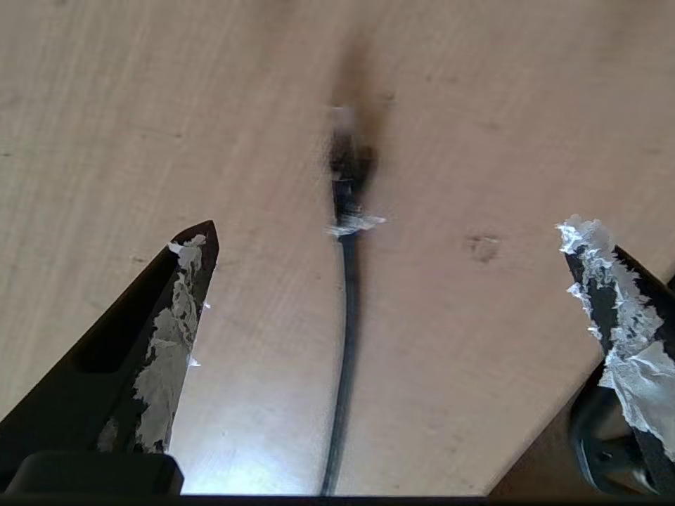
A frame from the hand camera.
Query: Which one's further back, the spot at x=47, y=86 or the spot at x=447, y=358? Reply in plain English.
Result: The spot at x=447, y=358 lies farther out.
Query: checking depth order, the spot at x=420, y=483 or the spot at x=86, y=141 nearer the camera? Reply in plain English.
Result: The spot at x=86, y=141.
Query: Estimate depth: the spot at x=323, y=239. Reply in plain English.
Result: It's 7 inches away.
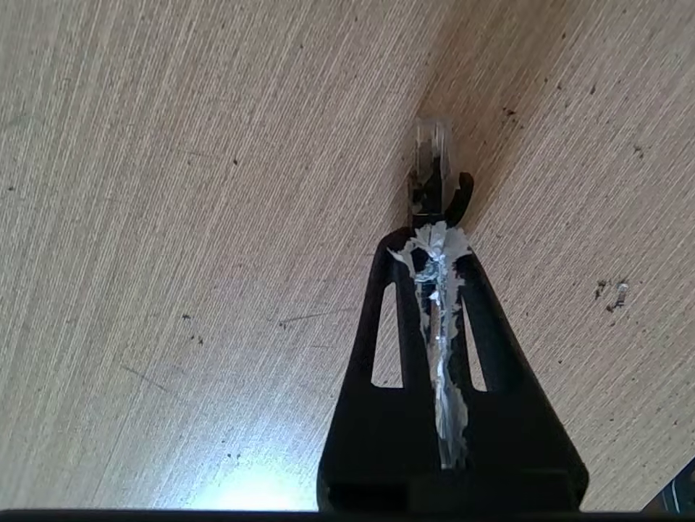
Query: checking depth order, the spot at x=331, y=339 or the spot at x=284, y=154 nearer the camera? Reply in plain English.
Result: The spot at x=284, y=154.
Query: Estimate depth: the table seen at x=136, y=254. Reply in plain English.
Result: It's 5 inches away.
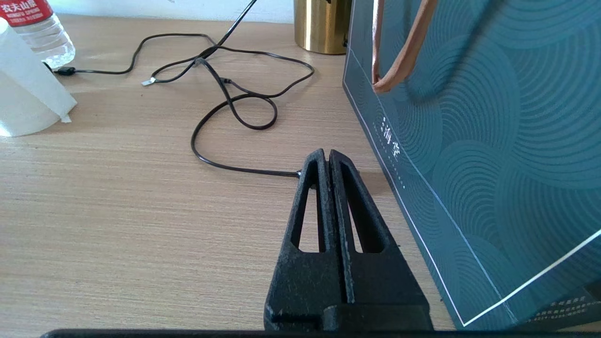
Query: checking depth order, the spot at x=310, y=41 or the dark bag seen at x=469, y=141 nearer the camera? Reply in plain English.
Result: The dark bag seen at x=469, y=141.
Query: Estimate depth: the spot at x=28, y=317. Reply in plain English.
Result: It's 8 inches away.
